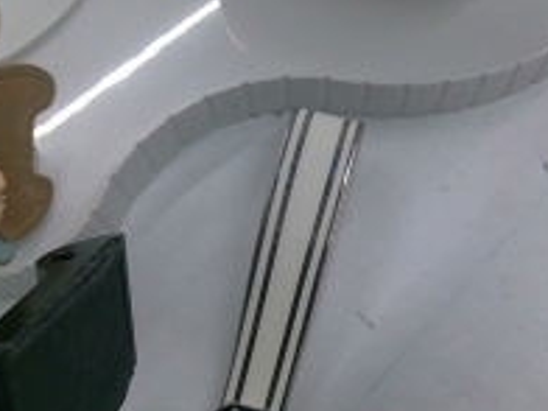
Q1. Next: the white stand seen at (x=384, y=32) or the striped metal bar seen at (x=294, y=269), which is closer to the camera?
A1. The striped metal bar

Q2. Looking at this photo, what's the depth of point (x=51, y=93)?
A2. 13.5 centimeters

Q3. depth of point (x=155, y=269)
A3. 15.4 centimeters

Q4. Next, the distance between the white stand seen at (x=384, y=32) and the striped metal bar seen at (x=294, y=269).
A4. 7.0 centimeters

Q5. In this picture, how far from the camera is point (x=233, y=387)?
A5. 13.5 centimeters

